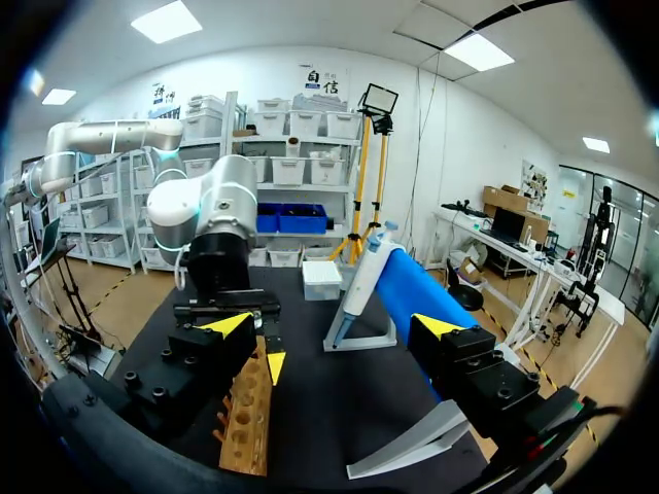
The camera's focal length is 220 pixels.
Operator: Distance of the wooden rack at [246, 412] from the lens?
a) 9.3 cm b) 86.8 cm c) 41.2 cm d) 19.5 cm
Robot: d
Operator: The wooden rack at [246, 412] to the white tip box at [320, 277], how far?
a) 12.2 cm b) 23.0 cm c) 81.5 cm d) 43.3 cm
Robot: d
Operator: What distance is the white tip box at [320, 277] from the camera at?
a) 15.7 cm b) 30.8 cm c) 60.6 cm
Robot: c
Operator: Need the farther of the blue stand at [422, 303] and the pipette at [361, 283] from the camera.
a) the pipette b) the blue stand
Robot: a
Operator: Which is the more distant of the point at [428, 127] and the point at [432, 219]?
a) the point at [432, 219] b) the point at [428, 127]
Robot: a
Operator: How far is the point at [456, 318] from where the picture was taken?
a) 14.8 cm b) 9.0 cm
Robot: a
